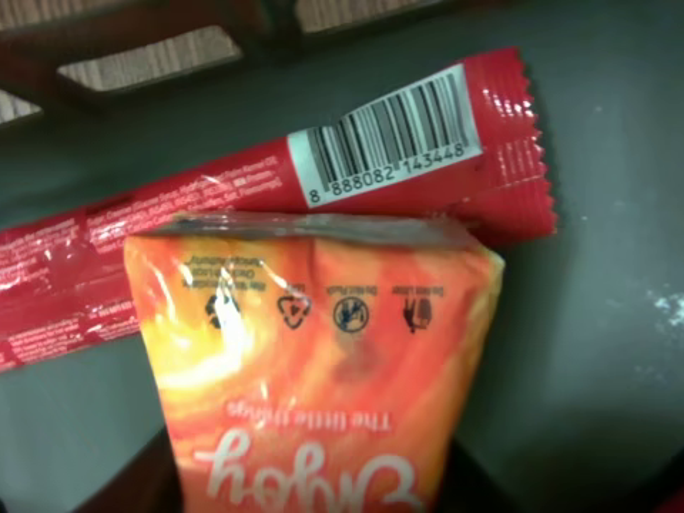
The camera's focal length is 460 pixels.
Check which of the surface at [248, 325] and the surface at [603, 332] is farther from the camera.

The surface at [603, 332]

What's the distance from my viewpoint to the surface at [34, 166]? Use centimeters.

9.6 centimeters

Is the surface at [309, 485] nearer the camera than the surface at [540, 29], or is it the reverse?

The surface at [309, 485]

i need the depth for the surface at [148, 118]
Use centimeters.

9.3 centimeters

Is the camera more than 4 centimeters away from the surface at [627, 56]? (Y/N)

Y

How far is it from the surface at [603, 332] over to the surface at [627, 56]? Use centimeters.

5.2 centimeters

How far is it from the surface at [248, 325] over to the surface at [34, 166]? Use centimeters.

7.2 centimeters

